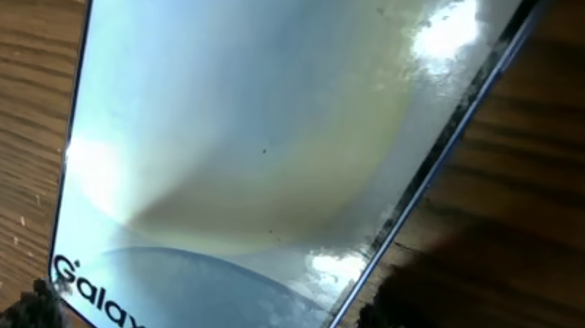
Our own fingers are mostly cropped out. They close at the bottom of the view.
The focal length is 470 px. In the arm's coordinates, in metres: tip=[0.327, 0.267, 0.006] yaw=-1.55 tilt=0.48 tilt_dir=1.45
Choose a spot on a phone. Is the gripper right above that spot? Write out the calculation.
Phone: pixel (312, 12)
Going straight down, the gripper lands at: (243, 291)
Gap right in the image ≈ 0.012 m
Gap up in the image ≈ 0.059 m
Image right, in the arm's axes = (cos(yaw), sin(yaw)) = (cos(-1.55), sin(-1.55)) = (0.021, -1.000)
Image up, in the arm's axes = (-sin(yaw), cos(yaw)) = (1.000, 0.021)
Move = gap right * image right + gap up * image up = 0.012 * (0.021, -1.000) + 0.059 * (1.000, 0.021) = (0.059, -0.011) m
Target = tip + move = (0.327, 0.267) + (0.059, -0.011) = (0.386, 0.256) m
Distance to move = sqrt(0.059^2 + (-0.011)^2) = 0.060 m
Lined up (within 0.02 m)? 0.060 >= 0.02, so no
